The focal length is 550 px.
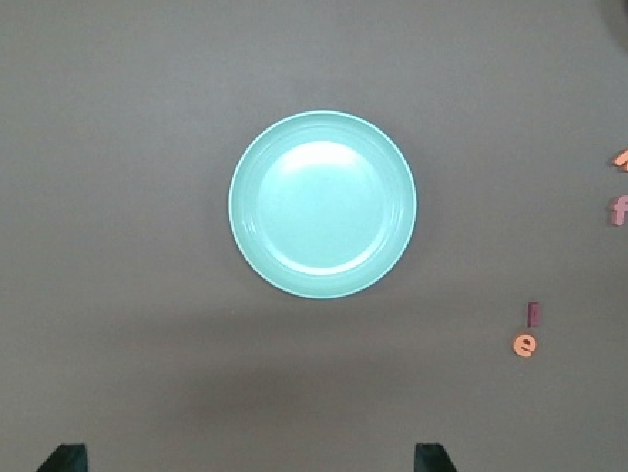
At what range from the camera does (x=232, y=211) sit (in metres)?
0.576

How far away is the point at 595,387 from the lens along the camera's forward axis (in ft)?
2.123

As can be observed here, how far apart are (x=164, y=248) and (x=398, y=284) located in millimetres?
262

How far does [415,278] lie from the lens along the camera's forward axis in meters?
0.622

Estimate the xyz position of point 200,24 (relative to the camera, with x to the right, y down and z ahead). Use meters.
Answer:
(-0.121, -0.223, 0.582)

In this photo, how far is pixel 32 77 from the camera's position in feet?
1.888

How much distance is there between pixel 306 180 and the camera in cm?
59.9

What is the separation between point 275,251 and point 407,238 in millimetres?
142

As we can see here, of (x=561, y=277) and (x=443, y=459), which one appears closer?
(x=443, y=459)

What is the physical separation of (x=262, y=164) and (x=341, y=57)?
0.141 metres

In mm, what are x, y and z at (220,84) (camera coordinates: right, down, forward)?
(-101, -161, 589)

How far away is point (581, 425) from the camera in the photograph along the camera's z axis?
65.1 centimetres

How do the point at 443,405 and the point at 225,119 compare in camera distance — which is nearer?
the point at 225,119

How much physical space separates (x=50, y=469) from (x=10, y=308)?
54.4 centimetres

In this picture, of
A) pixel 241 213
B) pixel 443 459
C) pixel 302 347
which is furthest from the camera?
pixel 302 347

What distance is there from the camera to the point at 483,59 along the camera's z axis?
60.4 centimetres

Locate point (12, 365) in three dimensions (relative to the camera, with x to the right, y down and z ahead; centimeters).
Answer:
(-34.2, 14.7, 60.3)

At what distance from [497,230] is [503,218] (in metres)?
0.014

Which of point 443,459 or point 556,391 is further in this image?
point 556,391

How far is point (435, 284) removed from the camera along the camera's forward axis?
0.624 m

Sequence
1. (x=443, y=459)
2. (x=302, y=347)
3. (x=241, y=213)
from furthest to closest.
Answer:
(x=302, y=347)
(x=241, y=213)
(x=443, y=459)

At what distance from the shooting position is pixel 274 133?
579mm

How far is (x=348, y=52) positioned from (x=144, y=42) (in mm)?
217
